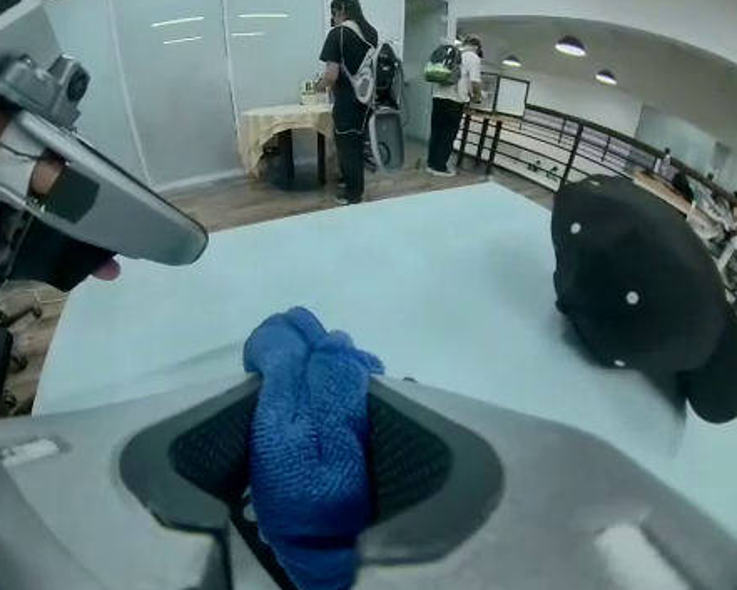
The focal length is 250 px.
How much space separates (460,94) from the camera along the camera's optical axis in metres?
2.043

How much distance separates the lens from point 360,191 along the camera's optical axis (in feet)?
6.164

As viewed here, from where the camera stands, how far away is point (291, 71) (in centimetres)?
196.6

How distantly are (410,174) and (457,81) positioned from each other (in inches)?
44.77

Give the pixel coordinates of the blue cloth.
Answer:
(306, 448)

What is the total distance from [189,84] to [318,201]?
1841 millimetres

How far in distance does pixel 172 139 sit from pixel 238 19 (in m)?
1.449

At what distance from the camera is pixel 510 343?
232 mm

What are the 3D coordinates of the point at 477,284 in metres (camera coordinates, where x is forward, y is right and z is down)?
(0.284, 0.122, -0.009)

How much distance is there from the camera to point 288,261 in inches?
10.50

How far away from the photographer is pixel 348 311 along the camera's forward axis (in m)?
0.234

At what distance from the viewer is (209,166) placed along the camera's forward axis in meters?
2.184

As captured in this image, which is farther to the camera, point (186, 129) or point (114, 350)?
point (186, 129)

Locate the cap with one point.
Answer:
[645, 281]

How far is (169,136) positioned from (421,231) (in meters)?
2.919

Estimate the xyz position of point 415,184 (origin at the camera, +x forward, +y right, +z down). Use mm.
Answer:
(2561, 537, -1161)

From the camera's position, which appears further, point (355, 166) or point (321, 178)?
point (321, 178)

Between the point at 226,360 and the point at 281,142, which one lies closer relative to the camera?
the point at 226,360

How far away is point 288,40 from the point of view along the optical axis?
1719 mm
